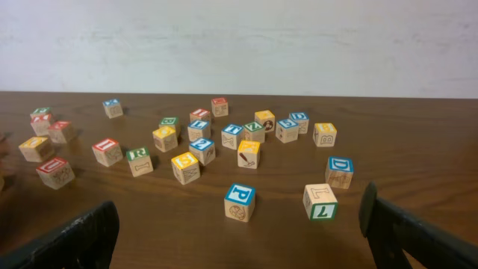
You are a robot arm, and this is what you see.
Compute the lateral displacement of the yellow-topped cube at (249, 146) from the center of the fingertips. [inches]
Estimate: 0.7 in to the right.

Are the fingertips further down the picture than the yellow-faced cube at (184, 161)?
Yes.

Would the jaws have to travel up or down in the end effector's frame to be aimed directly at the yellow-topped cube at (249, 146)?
It's down in the gripper's frame.

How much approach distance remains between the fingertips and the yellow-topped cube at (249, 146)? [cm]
25.7 cm forward.

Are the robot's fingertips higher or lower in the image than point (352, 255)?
The robot's fingertips are higher in the image.

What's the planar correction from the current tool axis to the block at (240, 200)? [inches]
The alignment correction needed for the block at (240, 200) in the tool frame is 0.1 in to the right and 4.6 in down.

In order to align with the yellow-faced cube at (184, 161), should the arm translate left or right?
It's left for the yellow-faced cube at (184, 161).

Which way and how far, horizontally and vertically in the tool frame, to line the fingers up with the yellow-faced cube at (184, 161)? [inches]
Shift 3.0 in to the left and 4.3 in down.

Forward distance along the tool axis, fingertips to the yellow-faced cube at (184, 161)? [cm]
Approx. 22.6 cm.

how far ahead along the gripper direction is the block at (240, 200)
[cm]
About 15.3 cm along the axis.

